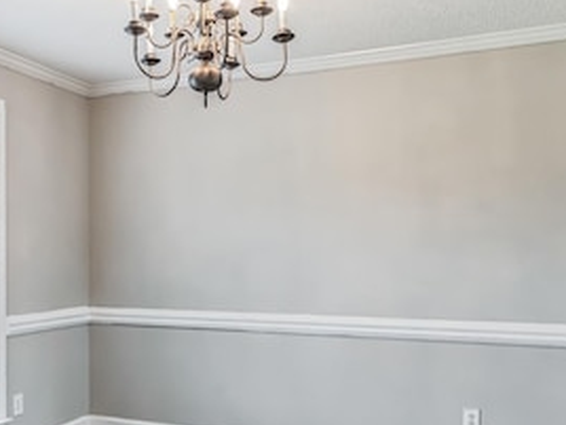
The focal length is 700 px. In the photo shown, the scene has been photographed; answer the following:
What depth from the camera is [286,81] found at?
4335mm

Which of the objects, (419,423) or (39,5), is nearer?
(39,5)

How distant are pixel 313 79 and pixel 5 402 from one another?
2617mm

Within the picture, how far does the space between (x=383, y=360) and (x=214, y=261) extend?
3.93ft

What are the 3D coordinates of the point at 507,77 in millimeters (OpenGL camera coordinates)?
(1165, 707, -3996)

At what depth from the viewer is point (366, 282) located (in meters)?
4.15

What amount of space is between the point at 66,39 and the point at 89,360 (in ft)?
7.12

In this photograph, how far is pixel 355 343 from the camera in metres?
4.14

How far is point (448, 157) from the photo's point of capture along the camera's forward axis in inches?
160

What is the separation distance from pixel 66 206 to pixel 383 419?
2.37 metres

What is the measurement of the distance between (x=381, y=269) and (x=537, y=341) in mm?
880

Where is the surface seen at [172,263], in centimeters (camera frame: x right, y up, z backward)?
(-74, -34, -452)

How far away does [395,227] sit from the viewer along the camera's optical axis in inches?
162

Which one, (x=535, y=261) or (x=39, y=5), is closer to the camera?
(x=39, y=5)

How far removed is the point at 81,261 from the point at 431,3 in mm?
2670

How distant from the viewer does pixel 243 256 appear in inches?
172

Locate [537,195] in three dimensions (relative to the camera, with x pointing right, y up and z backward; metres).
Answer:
(1.30, 0.08, -3.92)

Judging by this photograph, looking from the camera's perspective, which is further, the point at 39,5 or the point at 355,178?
the point at 355,178

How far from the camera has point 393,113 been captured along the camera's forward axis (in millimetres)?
4156

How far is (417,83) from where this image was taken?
13.5ft

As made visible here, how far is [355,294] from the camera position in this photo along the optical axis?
164 inches
